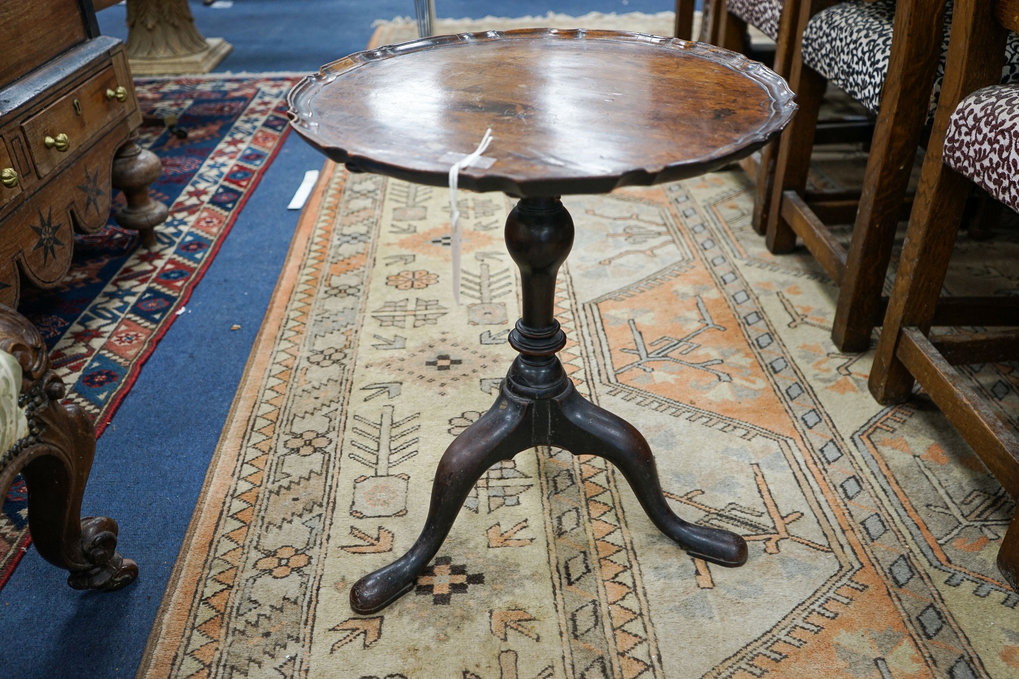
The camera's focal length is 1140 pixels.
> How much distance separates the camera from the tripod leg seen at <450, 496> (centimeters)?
Maybe 148.8 centimeters.
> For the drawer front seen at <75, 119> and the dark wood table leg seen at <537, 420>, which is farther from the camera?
That's the drawer front.
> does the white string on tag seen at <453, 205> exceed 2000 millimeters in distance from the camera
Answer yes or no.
No.
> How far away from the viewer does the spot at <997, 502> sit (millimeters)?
Approximately 1617 millimeters.
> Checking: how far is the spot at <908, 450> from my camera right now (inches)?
The camera is 67.6 inches from the spot at <908, 450>.
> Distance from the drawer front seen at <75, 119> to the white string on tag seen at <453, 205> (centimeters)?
It's about 108.5 centimeters.
